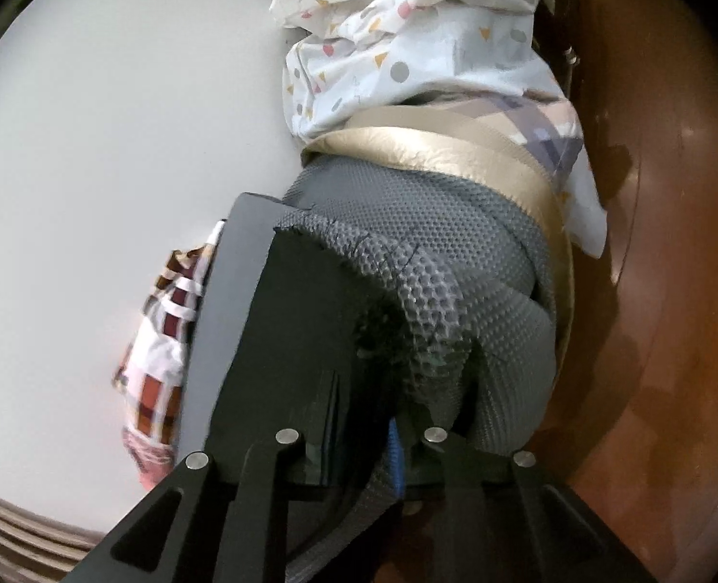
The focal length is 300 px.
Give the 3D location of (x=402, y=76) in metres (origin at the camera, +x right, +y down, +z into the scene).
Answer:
(0.056, -0.274, 0.300)

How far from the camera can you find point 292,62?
50.0cm

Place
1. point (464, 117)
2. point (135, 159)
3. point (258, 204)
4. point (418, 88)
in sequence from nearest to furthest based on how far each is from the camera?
point (464, 117)
point (418, 88)
point (258, 204)
point (135, 159)

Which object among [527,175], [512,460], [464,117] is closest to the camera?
[512,460]

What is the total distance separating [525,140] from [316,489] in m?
0.29

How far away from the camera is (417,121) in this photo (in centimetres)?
25.8

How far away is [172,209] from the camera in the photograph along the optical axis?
569 mm

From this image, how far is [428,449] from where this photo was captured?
2.80 inches

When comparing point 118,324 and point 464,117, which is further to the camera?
point 118,324

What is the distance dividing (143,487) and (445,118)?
1345 millimetres

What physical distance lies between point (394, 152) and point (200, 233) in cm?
55.5

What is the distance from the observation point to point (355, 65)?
1.208 ft

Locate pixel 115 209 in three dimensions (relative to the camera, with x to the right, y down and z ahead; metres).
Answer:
(-0.557, -0.195, 0.488)

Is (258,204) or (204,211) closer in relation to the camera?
(258,204)

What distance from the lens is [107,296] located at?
0.53m

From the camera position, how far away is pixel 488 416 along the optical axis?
0.12 meters

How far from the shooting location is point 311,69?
471 mm

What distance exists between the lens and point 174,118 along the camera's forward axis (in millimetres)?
492

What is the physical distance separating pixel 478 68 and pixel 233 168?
1.869 ft

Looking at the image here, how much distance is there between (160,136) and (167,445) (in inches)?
28.22

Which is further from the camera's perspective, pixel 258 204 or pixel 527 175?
pixel 258 204

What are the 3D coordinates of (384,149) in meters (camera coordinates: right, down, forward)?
(0.024, -0.132, 0.253)

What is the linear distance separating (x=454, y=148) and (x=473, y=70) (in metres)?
0.14
